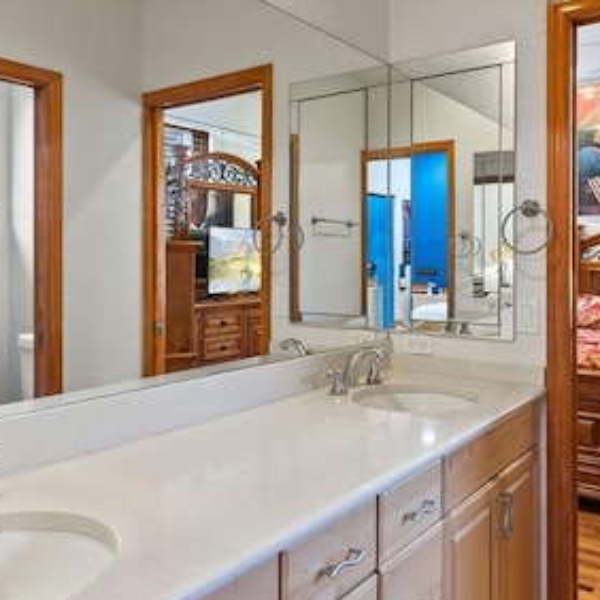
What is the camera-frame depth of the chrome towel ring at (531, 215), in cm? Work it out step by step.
Opposite edges: (526, 198), (526, 256)
Real size across the view ≈ 19.0 cm
Size in pixels = 256 − 198 = 58 px
Focal length ≈ 650 px
Depth = focal length × real size / size in pixels = 650 × 19.0 / 58 = 212.9 cm
